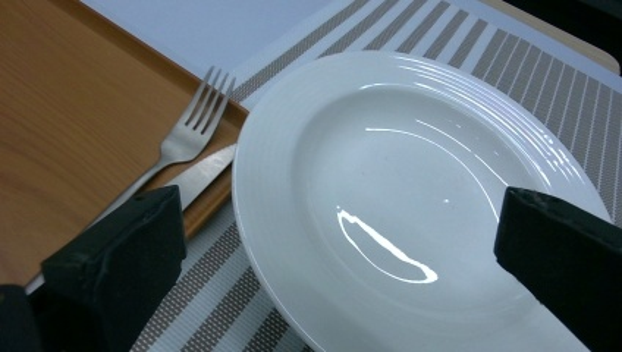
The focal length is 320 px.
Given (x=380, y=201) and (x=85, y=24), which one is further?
(x=85, y=24)

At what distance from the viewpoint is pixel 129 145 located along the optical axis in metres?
0.18

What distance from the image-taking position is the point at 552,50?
338mm

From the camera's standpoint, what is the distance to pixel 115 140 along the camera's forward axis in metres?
0.19

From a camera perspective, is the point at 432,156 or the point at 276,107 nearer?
the point at 276,107

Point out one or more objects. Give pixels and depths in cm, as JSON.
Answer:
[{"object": "plate", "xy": [410, 182], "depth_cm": 20.6}, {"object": "fork", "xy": [191, 125], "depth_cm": 19.4}]

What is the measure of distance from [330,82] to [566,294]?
16.6cm

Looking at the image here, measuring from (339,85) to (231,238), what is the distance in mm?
116

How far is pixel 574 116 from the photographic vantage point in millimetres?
285

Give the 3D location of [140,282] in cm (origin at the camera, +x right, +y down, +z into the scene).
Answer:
(-3.5, 2.2, 6.4)

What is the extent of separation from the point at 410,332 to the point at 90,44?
269mm

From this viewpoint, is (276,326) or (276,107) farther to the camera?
(276,107)

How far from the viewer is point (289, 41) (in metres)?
0.27

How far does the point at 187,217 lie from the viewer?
6.61 inches

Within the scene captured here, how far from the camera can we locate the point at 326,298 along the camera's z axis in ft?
0.44

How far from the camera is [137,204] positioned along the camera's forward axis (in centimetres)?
7.2

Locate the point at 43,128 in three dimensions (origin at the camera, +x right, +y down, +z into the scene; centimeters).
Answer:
(-15.3, -2.7, 18.2)

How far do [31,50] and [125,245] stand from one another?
0.763 ft
